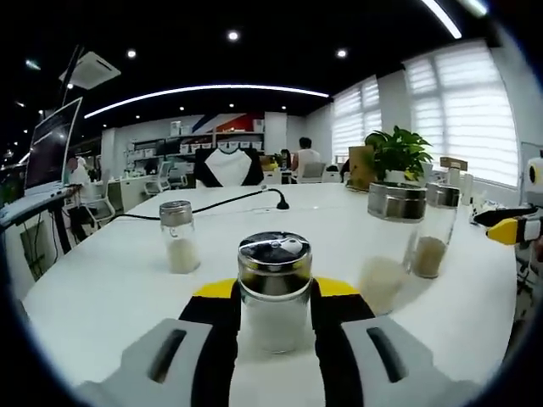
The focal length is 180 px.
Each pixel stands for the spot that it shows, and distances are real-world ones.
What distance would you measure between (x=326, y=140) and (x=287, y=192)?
13.341 ft

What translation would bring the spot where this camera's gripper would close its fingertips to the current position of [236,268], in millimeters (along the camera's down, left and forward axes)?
(39, 52, 97)

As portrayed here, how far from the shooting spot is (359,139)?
3192 millimetres

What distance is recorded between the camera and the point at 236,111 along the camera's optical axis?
15.587ft

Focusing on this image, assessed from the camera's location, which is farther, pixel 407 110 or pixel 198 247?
pixel 407 110

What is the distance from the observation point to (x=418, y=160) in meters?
0.67

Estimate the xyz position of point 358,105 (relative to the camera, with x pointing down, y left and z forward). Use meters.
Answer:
(-1.968, -1.665, 3.015)

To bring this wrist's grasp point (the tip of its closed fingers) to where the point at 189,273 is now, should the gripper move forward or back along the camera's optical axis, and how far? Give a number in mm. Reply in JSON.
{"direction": "forward", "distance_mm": 73}

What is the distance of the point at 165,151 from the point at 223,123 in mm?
2273

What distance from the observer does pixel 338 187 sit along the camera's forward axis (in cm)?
101.0

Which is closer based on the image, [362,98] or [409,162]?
[409,162]

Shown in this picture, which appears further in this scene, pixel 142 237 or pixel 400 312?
pixel 142 237

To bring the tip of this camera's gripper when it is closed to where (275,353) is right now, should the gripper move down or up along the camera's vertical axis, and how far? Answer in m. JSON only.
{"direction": "down", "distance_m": 0.064}

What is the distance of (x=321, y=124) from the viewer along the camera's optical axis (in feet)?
14.73

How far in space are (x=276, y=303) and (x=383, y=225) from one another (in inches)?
3.70

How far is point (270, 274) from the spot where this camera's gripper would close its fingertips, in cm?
4.6

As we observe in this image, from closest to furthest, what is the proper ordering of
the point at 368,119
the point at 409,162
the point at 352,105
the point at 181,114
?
the point at 409,162, the point at 368,119, the point at 352,105, the point at 181,114

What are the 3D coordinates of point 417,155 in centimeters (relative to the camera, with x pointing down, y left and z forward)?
(-22.1, -68.1, 64.6)

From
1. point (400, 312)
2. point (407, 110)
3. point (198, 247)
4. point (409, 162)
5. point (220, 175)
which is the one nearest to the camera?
point (400, 312)

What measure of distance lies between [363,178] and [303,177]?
6.161 feet

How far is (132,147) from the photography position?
404.0cm

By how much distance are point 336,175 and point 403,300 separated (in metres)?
3.11

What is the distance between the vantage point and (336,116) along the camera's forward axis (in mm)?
3840

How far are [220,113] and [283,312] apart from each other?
5517 millimetres

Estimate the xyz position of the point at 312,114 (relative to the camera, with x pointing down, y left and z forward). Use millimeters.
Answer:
(-2651, -1069, 4897)

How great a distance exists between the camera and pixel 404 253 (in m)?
0.11

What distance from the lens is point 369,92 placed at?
8.539 ft
